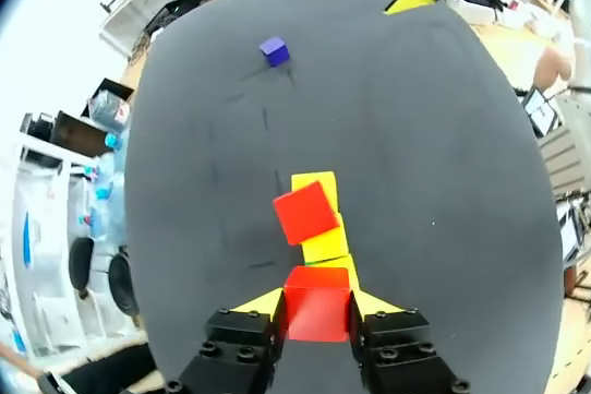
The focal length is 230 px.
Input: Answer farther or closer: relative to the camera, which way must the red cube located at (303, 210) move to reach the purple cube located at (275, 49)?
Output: farther
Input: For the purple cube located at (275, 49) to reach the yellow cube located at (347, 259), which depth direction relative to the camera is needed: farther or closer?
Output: closer
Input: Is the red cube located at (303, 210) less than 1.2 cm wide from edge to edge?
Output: no
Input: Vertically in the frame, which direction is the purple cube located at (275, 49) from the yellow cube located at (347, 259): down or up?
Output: up
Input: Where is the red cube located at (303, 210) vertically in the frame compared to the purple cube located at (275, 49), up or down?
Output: down
